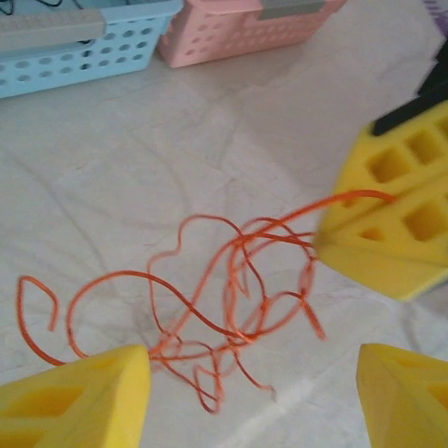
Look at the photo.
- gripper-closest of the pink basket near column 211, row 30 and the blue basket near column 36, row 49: The blue basket
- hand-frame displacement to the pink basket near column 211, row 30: Left: 3.3 cm, up: 8.5 cm, forward: 27.7 cm
